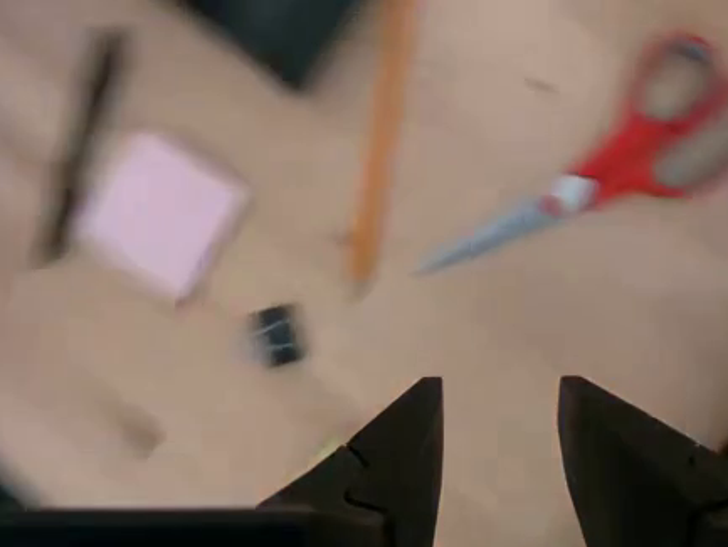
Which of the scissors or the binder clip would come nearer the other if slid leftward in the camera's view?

the scissors

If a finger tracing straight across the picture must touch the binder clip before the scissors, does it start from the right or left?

left

